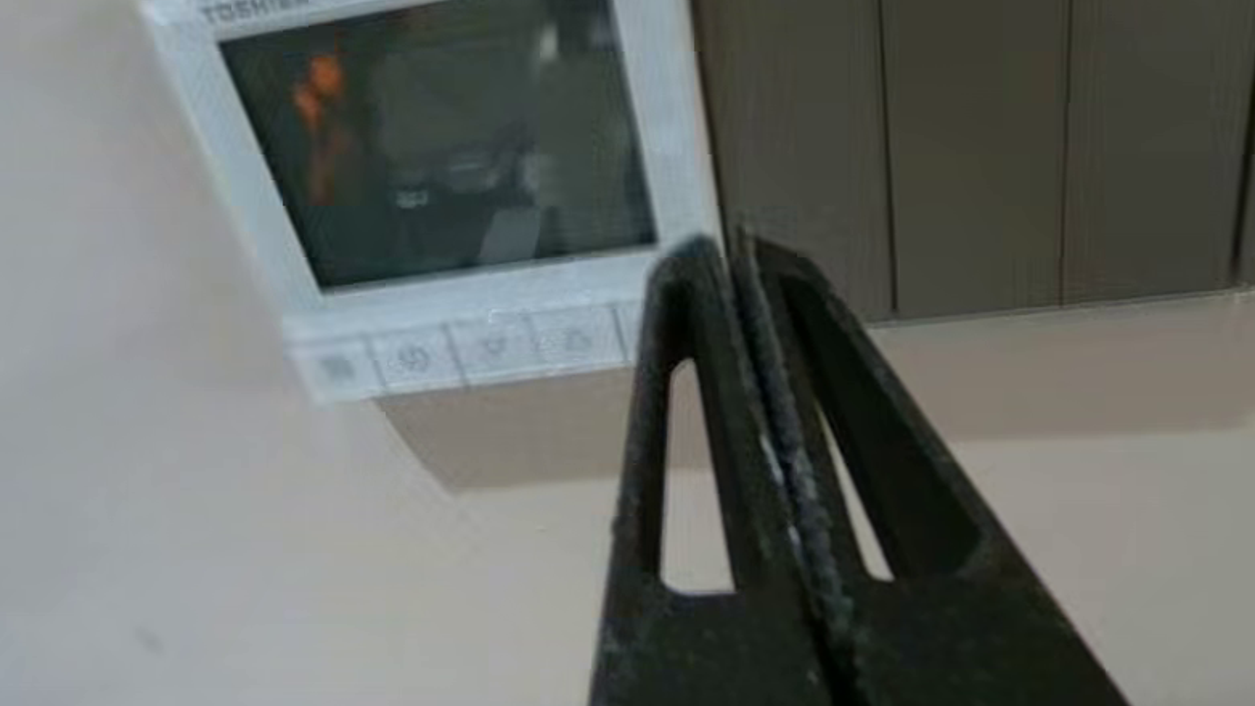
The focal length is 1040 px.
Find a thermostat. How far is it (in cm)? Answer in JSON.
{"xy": [431, 53], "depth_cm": 17.0}
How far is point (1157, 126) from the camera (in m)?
0.169
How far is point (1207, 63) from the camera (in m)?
0.163
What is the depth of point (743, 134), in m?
0.178
